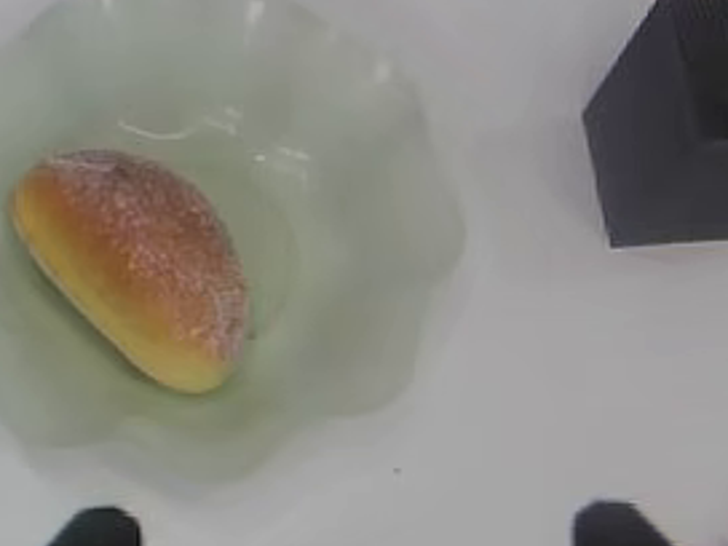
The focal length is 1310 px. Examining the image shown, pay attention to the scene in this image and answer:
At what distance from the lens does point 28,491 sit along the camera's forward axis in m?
0.527

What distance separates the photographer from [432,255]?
21.11 inches

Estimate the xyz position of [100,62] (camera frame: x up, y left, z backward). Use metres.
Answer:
(0.090, 0.113, -0.561)

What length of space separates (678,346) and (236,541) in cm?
21.6

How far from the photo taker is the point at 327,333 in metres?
0.557

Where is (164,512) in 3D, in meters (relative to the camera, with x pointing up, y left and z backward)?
(-0.097, 0.081, -0.532)

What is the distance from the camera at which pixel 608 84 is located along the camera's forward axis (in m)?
0.596

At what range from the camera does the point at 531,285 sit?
0.595 metres

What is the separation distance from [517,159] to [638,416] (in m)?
0.131

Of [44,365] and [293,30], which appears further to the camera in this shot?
[293,30]

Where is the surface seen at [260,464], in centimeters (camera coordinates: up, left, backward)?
(-7.7, 4.1, -52.8)

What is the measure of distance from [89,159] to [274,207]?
0.094 meters

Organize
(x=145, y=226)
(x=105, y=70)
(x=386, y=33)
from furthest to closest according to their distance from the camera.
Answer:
(x=386, y=33) → (x=105, y=70) → (x=145, y=226)

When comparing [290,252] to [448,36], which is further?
[448,36]

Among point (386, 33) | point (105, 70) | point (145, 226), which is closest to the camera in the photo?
point (145, 226)

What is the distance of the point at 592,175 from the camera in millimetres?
621

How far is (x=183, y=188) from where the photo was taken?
53.0cm

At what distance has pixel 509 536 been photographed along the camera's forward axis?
1.804 feet

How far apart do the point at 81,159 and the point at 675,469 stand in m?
0.283

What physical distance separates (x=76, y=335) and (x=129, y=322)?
0.044 m

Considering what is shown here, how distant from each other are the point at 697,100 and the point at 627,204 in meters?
0.081

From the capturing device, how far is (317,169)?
1.923 feet
